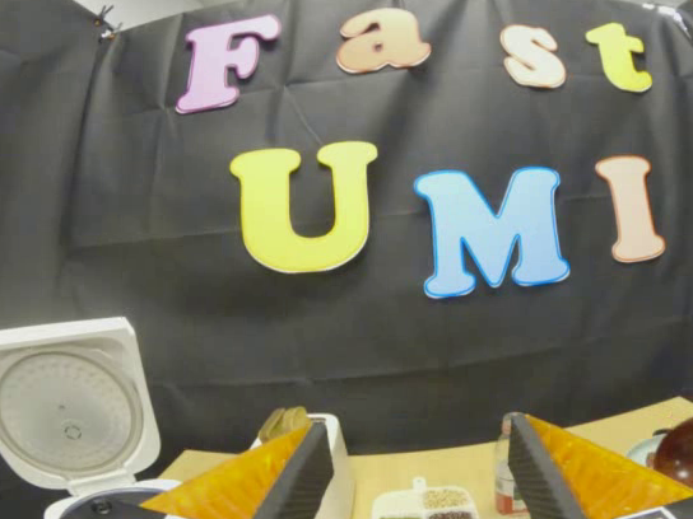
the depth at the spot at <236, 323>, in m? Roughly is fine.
0.95 metres.
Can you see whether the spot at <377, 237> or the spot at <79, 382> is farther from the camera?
The spot at <377, 237>.
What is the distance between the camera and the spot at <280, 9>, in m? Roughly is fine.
0.97 metres.
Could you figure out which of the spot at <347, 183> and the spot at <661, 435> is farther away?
The spot at <347, 183>.
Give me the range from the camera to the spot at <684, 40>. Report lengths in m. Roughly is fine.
0.67 metres.
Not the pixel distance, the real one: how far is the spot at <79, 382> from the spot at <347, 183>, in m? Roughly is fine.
0.73 metres.
